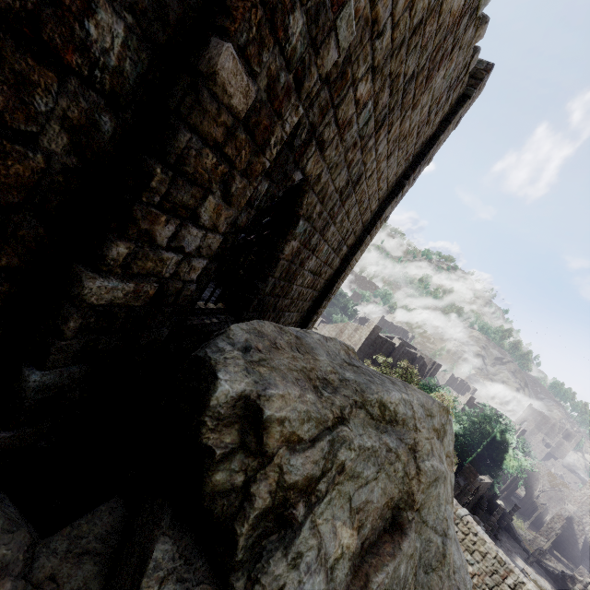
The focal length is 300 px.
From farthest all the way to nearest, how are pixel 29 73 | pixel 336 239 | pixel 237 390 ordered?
pixel 336 239
pixel 237 390
pixel 29 73

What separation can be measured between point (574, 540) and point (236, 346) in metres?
71.6

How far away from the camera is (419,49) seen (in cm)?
557

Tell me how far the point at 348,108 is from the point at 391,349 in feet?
125

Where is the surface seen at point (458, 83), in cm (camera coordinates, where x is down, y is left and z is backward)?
(-652, -504, -909)

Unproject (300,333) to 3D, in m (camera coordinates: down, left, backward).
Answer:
(0.56, -0.07, -4.30)

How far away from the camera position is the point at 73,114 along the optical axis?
6.14 ft

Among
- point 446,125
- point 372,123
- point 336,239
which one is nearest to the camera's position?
point 372,123

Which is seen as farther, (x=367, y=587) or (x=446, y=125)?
(x=446, y=125)

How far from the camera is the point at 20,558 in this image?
2.08m

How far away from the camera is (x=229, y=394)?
103 inches

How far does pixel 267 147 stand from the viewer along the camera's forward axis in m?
3.12

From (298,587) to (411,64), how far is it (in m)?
7.97

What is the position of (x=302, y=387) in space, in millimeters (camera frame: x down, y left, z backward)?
(1039, -88, -3309)

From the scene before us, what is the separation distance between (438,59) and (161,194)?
7.58 m

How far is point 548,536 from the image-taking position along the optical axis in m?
43.9

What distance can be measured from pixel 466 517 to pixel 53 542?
2071 cm

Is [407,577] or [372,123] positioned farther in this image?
[372,123]

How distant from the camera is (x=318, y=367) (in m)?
3.91

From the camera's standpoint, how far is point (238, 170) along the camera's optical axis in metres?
2.96

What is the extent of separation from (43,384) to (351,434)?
320cm

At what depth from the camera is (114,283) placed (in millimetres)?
2502
